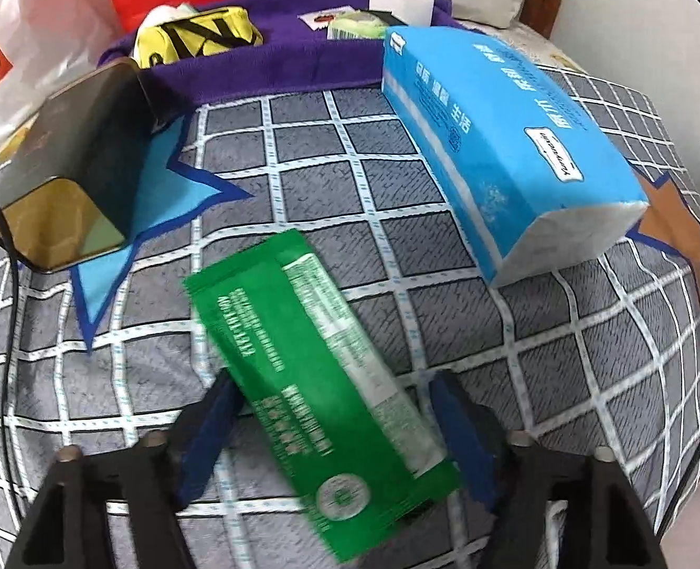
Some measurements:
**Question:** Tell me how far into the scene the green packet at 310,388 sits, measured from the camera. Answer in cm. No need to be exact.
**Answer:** Roughly 11 cm.

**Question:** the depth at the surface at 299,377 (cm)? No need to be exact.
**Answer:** Roughly 11 cm.

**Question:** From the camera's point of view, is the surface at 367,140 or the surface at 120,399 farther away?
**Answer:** The surface at 367,140.

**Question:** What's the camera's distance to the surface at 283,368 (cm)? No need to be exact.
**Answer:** Roughly 11 cm.

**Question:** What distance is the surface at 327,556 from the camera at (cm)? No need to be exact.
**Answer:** Roughly 9 cm.

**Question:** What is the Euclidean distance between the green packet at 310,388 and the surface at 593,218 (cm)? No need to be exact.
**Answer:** Roughly 13 cm.

